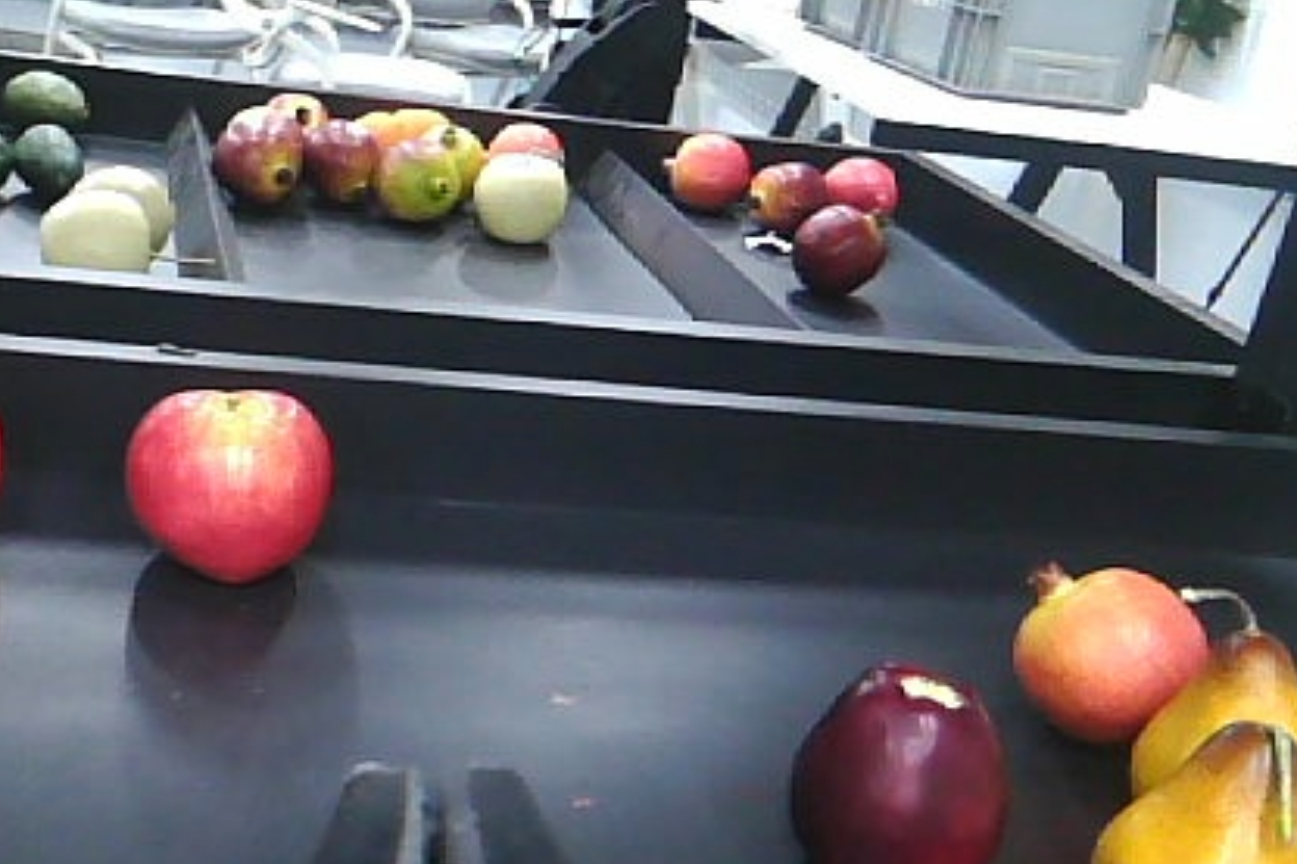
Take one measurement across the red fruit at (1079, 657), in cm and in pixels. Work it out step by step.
True size ≈ 7.6 cm
Edges: (1036, 701), (1157, 580)
Size in the image = √((1157 − 1036)² + (701 − 580)²) = 171 px
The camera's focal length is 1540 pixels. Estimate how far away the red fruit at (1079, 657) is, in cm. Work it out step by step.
Depth = focal length × true size ÷ size in the image = 1540 × 7.6 ÷ 171 = 68.4 cm
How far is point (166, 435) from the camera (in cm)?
71.9
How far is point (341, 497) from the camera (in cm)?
86.0
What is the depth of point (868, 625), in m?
0.796
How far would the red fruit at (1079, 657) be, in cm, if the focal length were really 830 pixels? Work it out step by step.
Depth = focal length × true size ÷ size in the image = 830 × 7.6 ÷ 171 = 36.9 cm
